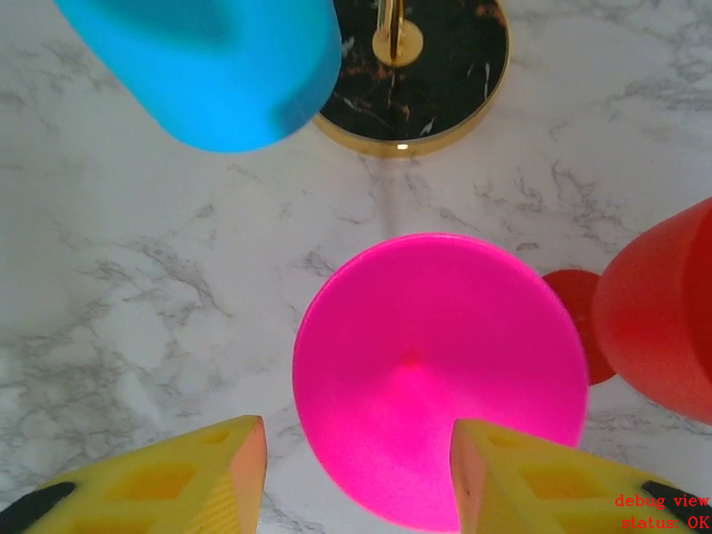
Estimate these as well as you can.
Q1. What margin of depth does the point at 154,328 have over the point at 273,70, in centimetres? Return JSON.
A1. {"result_cm": 16.8}

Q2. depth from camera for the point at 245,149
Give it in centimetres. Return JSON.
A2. {"result_cm": 16.4}

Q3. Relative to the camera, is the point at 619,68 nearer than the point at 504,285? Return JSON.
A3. {"result": false}

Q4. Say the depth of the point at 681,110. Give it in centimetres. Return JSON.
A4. {"result_cm": 30.1}

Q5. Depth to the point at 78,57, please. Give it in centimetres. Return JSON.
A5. {"result_cm": 34.5}

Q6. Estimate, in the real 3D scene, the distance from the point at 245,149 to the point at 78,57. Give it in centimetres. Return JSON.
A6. {"result_cm": 28.4}

